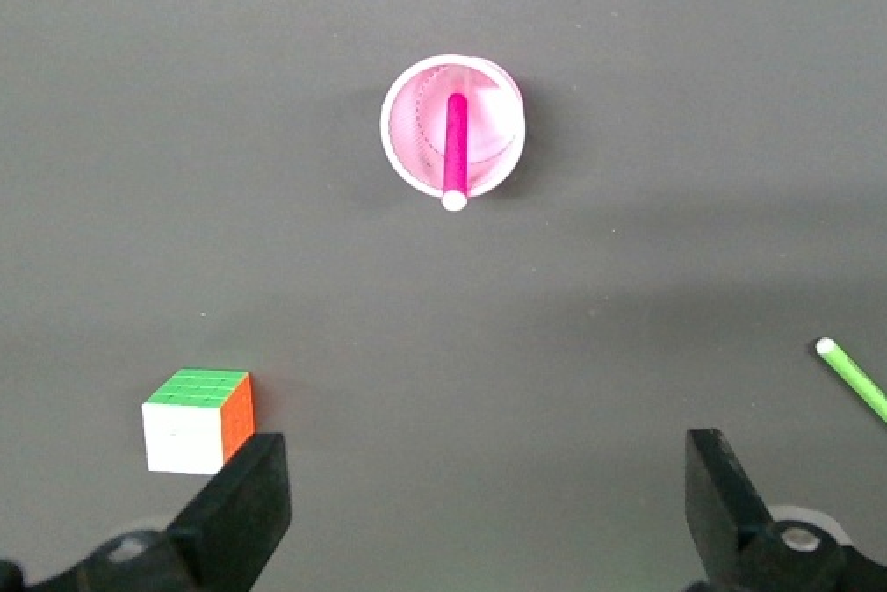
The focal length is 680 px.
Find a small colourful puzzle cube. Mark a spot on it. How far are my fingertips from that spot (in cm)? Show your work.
Where the fingertips would meet: pixel (489, 475), depth ≈ 16.4 cm
Small colourful puzzle cube: pixel (197, 418), depth ≈ 52.2 cm
Forward = object depth - fingertip depth = 52.2 - 16.4 = 35.8 cm
Right of the fingertips ≈ -24.8 cm
Down from the fingertips ≈ 9.3 cm
Distance = √(forward² + right² + down²) = √(35.8² + (-24.8)² + 9.3²) = 44.5 cm
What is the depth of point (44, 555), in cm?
62.5
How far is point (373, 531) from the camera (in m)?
0.615
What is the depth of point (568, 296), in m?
0.553
